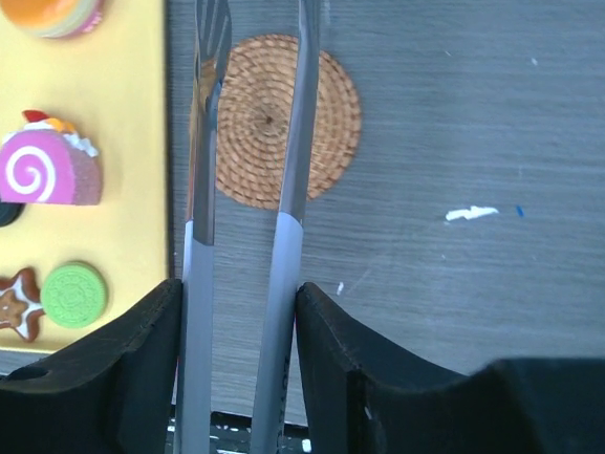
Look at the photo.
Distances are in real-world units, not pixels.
- the spot at <253, 71> / the spot at <65, 287> distance: 18.9 cm
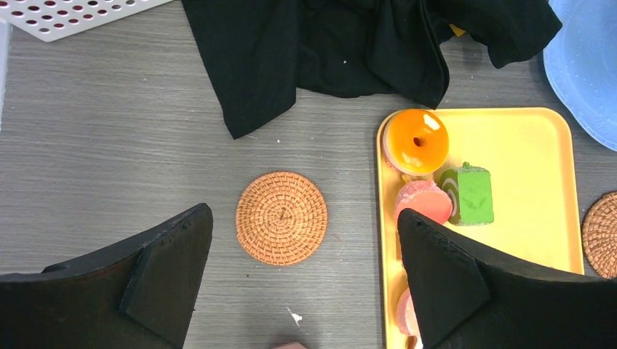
- the spot at <321, 193> / the spot at <232, 15> distance: 21.5 cm
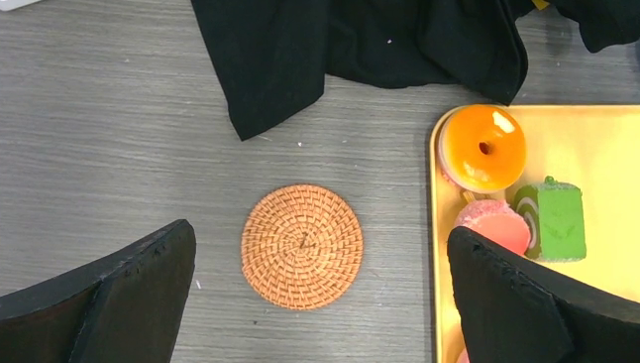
- the spot at <52, 289> / the spot at <164, 23> distance: 32.1 cm
